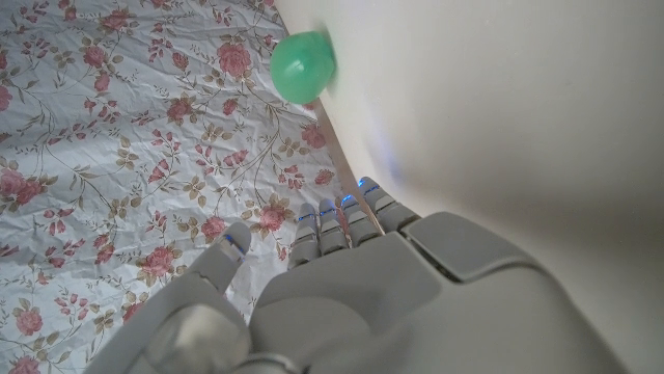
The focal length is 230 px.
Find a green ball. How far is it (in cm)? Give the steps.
Pixel: (303, 56)
Edge pixels: (271, 73), (333, 63)
Apparent size = sqrt((333 - 271)^2 + (73 - 63)^2) = 63 px
True size ≈ 7.0 cm
Distance = focal length * true size / apparent size = 230 * 7.0 / 63 = 25.6 cm
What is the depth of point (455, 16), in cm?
9.8
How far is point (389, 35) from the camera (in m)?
0.15
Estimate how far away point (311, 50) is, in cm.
23.9
